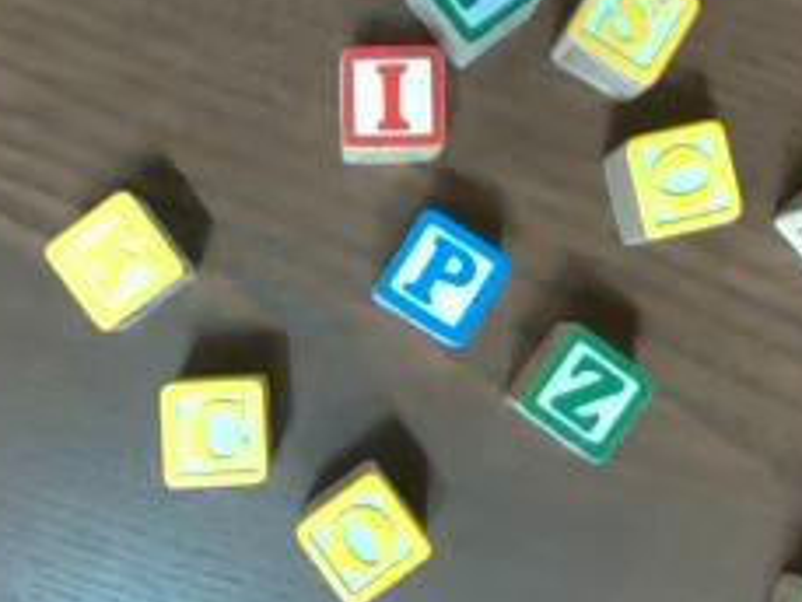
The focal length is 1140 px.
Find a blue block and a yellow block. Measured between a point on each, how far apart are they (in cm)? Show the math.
Blue block: at (439, 281), depth ~ 33.0 cm
Yellow block: at (215, 404), depth ~ 32.6 cm
Gap across the image ~ 7.3 cm
Depth gap = 33.0 - 32.6 = 0.4 cm
Total distance = sqrt(gap across the image**2 + depth gap**2) = sqrt(7.3**2 + 0.4**2) = 7.3 cm
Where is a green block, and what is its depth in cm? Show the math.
Location: (579, 393)
Edge pixels: (536, 357), (629, 425)
Apparent size = sqrt((629 - 536)**2 + (425 - 357)**2) = 115 px
Physical size ~ 3.4 cm
Distance = focal length * physical size / apparent size = 1140 * 3.4 / 115 = 33.7 cm
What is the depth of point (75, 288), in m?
0.33
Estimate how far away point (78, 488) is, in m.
0.36
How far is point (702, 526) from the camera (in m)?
0.36
